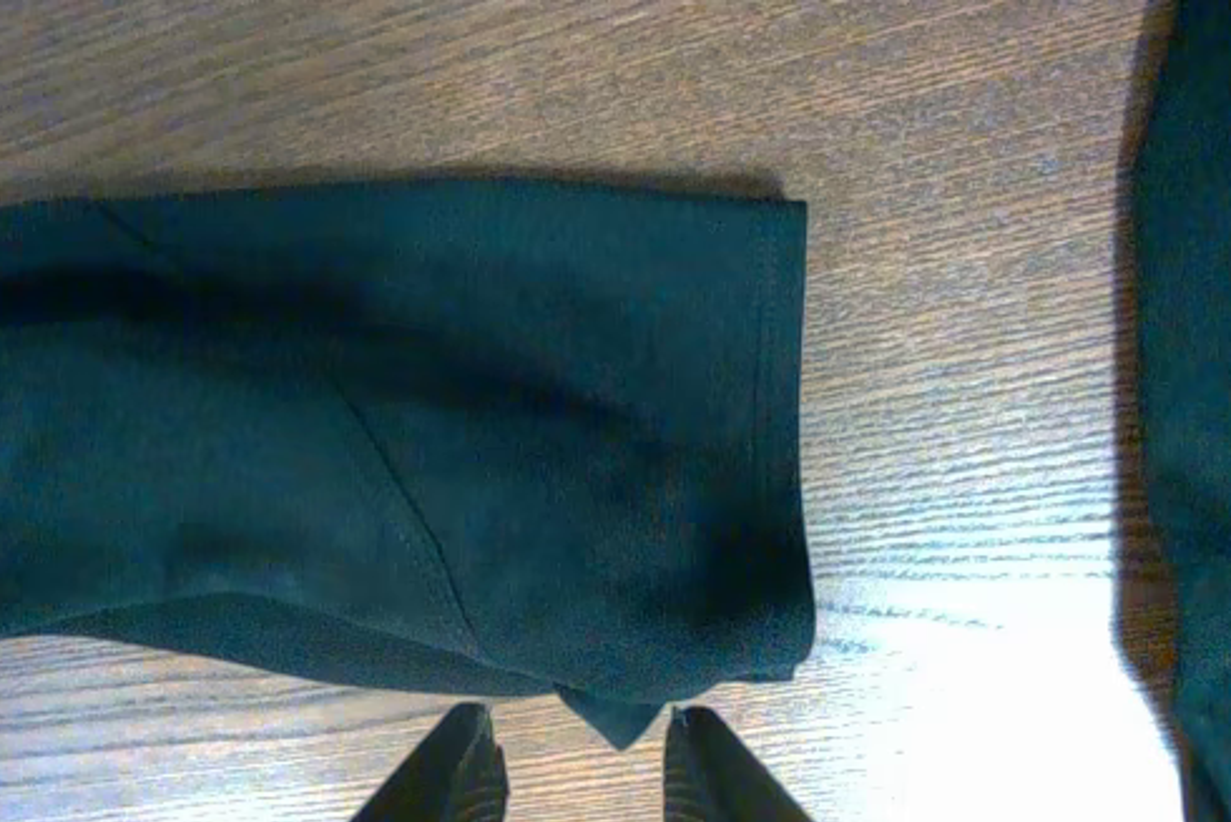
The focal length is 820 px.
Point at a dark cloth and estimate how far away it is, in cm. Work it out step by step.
Position in the image: (352, 436)
Edge pixels: (297, 189), (297, 674)
Size in the image = 674 - 189 = 485 px
True size ≈ 13.6 cm
Depth = focal length · true size / size in the image = 820 · 13.6 / 485 = 23.0 cm
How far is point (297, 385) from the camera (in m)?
0.21
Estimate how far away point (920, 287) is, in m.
0.20
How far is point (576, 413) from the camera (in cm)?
20.9
